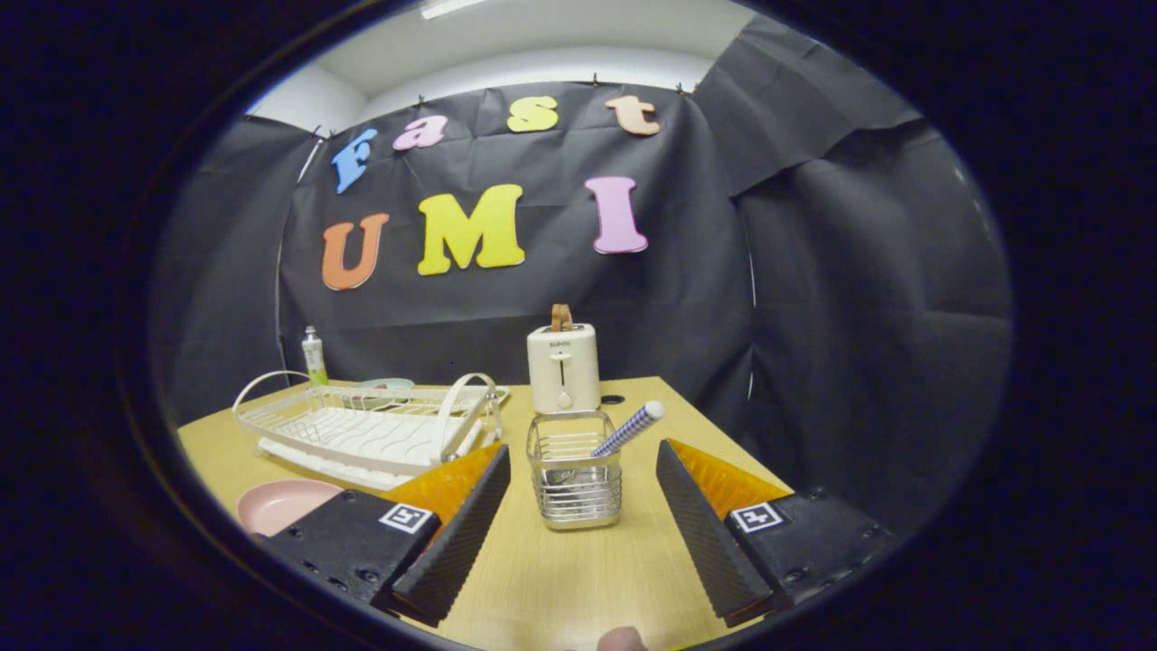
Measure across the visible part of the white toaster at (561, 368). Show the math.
Actual size ≈ 11.4 cm
Edge pixels: (528, 371), (597, 365)
Size in the image = sqrt((597 - 528)^2 + (371 - 365)^2) = 69 px
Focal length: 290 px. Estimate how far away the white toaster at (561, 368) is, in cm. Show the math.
Distance from the camera = focal length * actual size / size in the image = 290 * 11.4 / 69 = 47.9 cm
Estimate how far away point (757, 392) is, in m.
0.801
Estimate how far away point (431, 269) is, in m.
0.779
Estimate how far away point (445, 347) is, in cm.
79.0
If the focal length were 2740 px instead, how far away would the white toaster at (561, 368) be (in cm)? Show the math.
Distance from the camera = focal length * actual size / size in the image = 2740 * 11.4 / 69 = 452.7 cm
